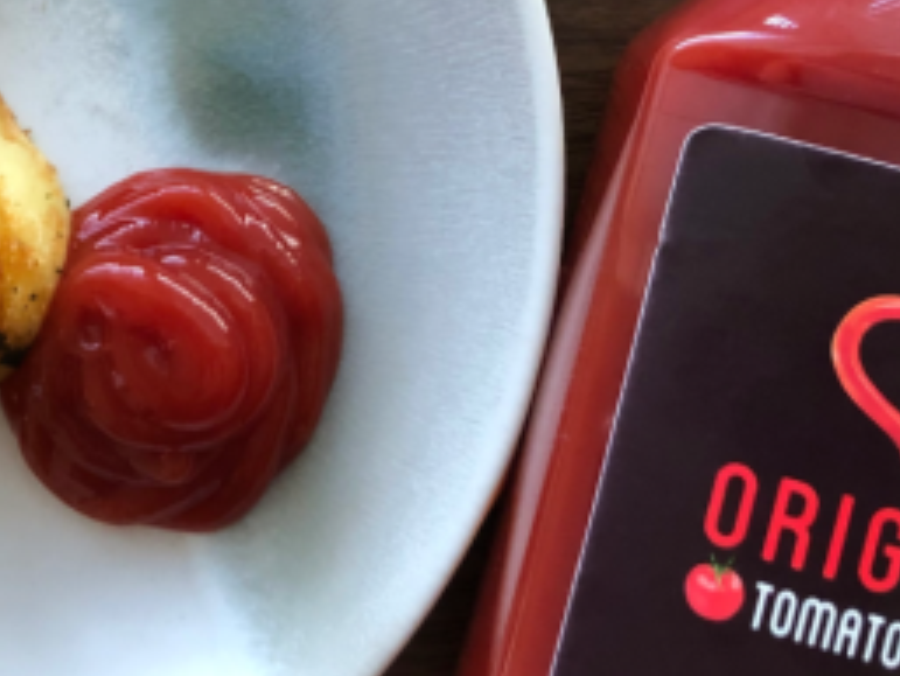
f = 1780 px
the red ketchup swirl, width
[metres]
0.051 meters.

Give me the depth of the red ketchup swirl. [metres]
0.231 meters.

